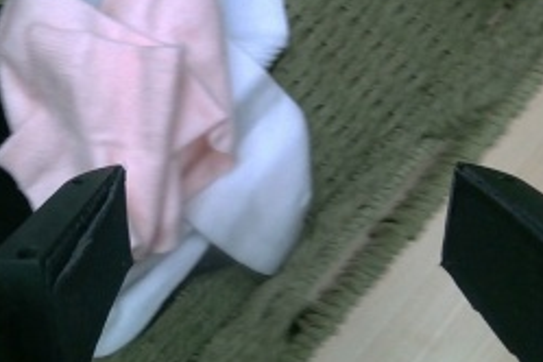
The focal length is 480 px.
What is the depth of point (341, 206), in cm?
21.4
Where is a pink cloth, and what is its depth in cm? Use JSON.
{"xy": [114, 79], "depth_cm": 17.5}
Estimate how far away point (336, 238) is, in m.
0.17
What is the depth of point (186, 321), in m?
0.22
